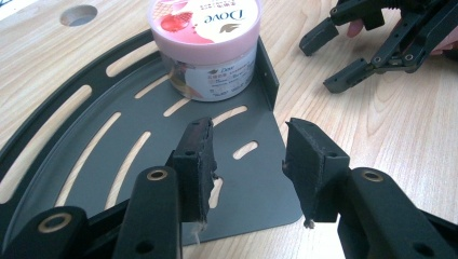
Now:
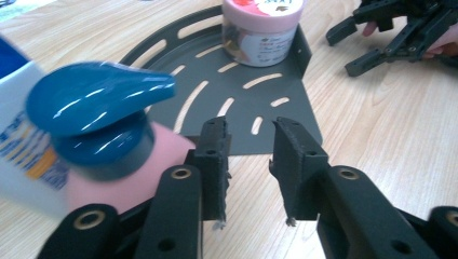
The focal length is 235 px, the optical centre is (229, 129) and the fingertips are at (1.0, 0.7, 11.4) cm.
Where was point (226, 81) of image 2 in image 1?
[174, 128]
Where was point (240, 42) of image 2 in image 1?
[183, 76]
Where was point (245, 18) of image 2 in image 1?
[181, 50]
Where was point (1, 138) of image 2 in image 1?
out of view
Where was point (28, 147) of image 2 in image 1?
out of view
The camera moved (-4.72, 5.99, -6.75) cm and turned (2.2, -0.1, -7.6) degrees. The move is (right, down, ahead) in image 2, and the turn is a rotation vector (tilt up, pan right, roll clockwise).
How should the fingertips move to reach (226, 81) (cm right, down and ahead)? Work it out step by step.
Same point in image 1: (174, 128)
Lens distortion: small
Without the rotation = (174, 128) rotated by (-2.2, 0.1, 7.6) degrees = (174, 130)
Disparity in x = 174 - 226 = -52 px
Pixels from centre = 174 - 229 = -55 px
Depth = (focal length × move right - pixels from centre × move ahead) / disparity = (235 × (-4.72) - (-55) × (-6.75)) / (-52) = (-1109.2 - 371.25) / (-52) = -1480.45 / (-52) = 28.5 cm
Right of the camera = (x - centre x) × depth / focal length = (226 - 229) × 28.5 / 235 = -0.4 cm
Down from the camera = (y - centre y) × depth / focal length = (81 - 129) × 28.5 / 235 = -5.8 cm
From the fingertips = (right, down, depth) - fingertips = (-0.4, -5.8, 28.5) - (1.0, 0.7, 11.4) = (-1.4, -6.5, 17.1) cm
Between the fingers? no
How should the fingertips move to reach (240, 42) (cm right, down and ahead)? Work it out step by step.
Same point in image 1: (183, 76)
Lens distortion: small
Without the rotation = (183, 76) rotated by (-2.2, 0.1, 7.6) degrees = (191, 80)
Disparity in x = 191 - 240 = -49 px
Pixels from centre = 191 - 229 = -38 px
Depth = (focal length × move right - pixels from centre × move ahead) / disparity = (235 × (-4.72) - (-38) × (-6.75)) / (-49) = (-1109.2 - 256.5) / (-49) = -1365.7 / (-49) = 27.9 cm
Right of the camera = (x - centre x) × depth / focal length = (240 - 229) × 27.9 / 235 = 1.3 cm
Down from the camera = (y - centre y) × depth / focal length = (42 - 129) × 27.9 / 235 = -10.3 cm
From the fingertips = (right, down, depth) - fingertips = (1.3, -10.3, 27.9) - (1.0, 0.7, 11.4) = (0.3, -11.0, 16.5) cm
Between the fingers? no
